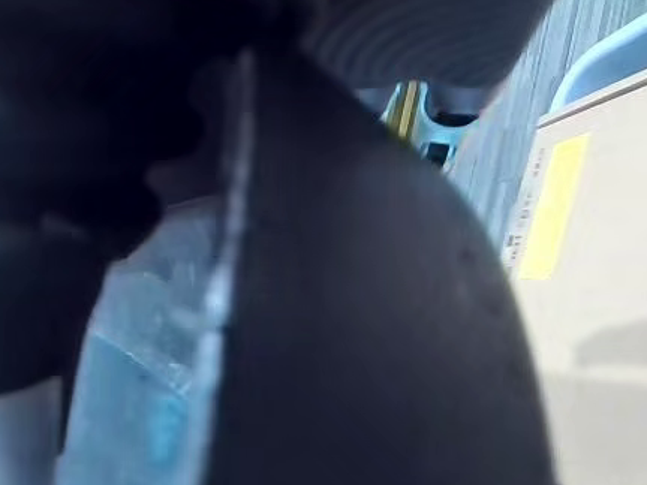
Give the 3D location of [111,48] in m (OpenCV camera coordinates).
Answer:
(-0.023, -0.021, 0.052)

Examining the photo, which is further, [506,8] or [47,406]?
[506,8]

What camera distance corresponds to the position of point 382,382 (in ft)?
0.207

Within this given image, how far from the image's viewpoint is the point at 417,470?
0.061 metres

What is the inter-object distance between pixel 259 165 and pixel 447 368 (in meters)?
0.040

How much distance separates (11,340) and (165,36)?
40 millimetres

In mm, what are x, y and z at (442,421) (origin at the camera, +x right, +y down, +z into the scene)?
(17, 25, 66)

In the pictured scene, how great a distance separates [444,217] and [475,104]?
34mm

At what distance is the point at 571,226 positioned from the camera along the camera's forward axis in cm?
35.5

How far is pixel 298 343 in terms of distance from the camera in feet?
0.196

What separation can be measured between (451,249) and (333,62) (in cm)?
3.7

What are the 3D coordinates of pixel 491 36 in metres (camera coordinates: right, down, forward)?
(0.028, -0.034, 0.087)

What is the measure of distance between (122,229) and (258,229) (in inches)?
0.68

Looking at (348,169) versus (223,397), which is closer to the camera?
(223,397)

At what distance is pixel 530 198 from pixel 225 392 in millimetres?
397

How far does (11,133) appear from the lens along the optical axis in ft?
0.157

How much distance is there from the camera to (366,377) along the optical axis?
0.204 ft

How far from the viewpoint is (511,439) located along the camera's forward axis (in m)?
0.072

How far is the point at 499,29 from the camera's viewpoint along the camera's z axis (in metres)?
0.085

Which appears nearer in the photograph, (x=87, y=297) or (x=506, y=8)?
(x=87, y=297)

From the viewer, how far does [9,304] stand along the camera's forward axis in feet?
0.172
